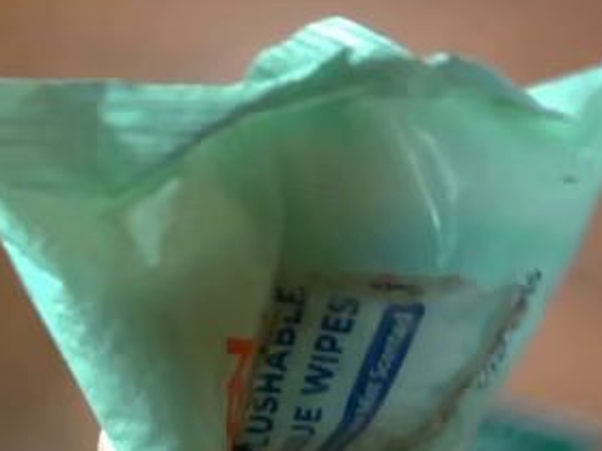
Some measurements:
Okay, how far behind the point at <348, 307> does the point at <575, 344> sit?
approximately 14 cm
Checking: how far is the point at <575, 344> from the point at <182, 257>?
approximately 20 cm
How much distance separates the camera from the point at <143, 305>?
approximately 8 cm
Find the distance between the point at <143, 305> and the point at <283, 357>.
approximately 3 cm
Is the point at <568, 342> less than 13 cm away from where the picture was taken?
no
